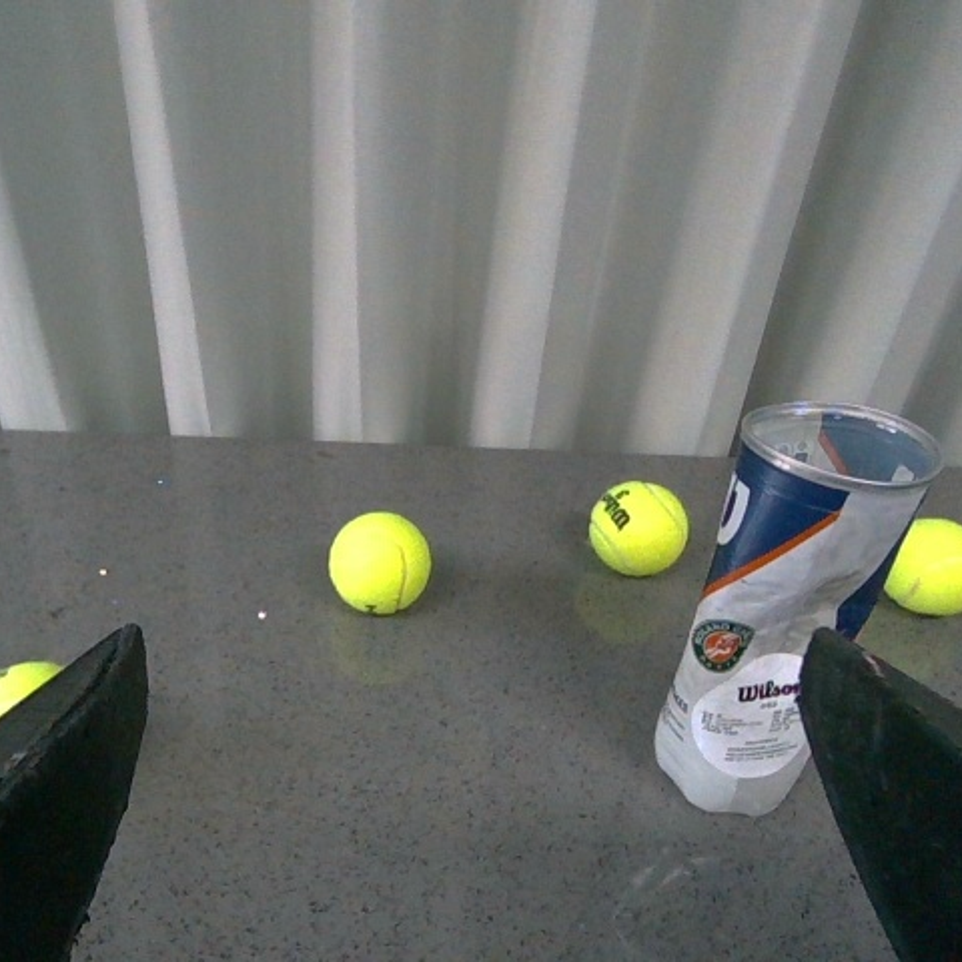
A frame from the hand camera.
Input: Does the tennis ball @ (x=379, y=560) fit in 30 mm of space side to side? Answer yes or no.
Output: No
